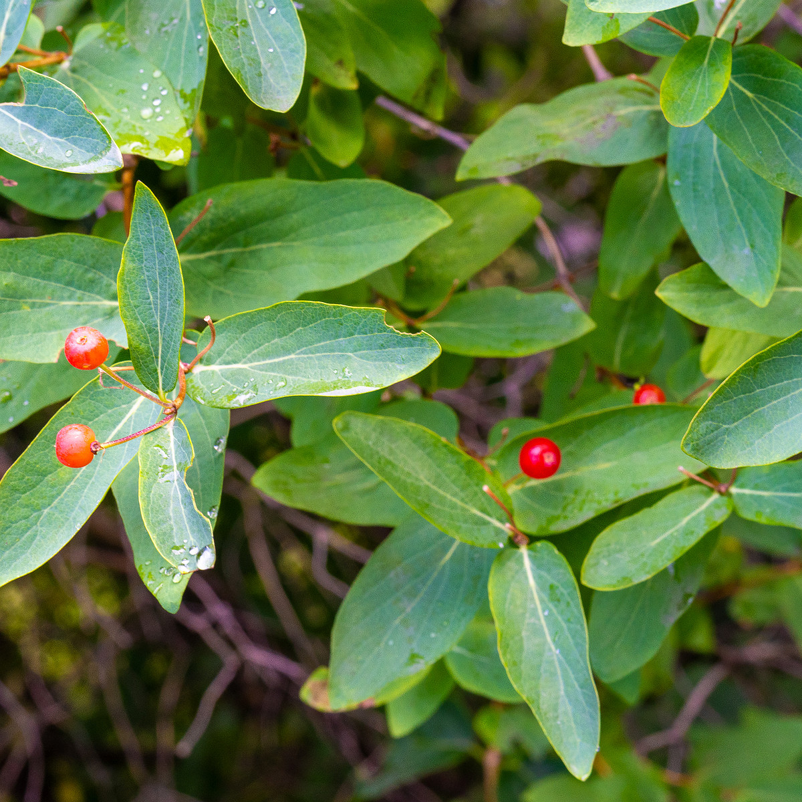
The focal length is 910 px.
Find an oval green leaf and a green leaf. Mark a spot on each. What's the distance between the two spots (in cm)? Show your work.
Oval green leaf: pixel (548, 648), depth ≈ 15.3 cm
Green leaf: pixel (293, 239), depth ≈ 17.0 cm
Gap across the image ≈ 8.4 cm
Depth gap = 17.0 - 15.3 = 1.7 cm
Straight-line distance = √(gap across the image² + depth gap²) = √(8.4² + 1.7²) = 8.6 cm
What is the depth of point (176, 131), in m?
0.157
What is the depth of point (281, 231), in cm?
17.0
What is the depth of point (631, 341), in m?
0.211
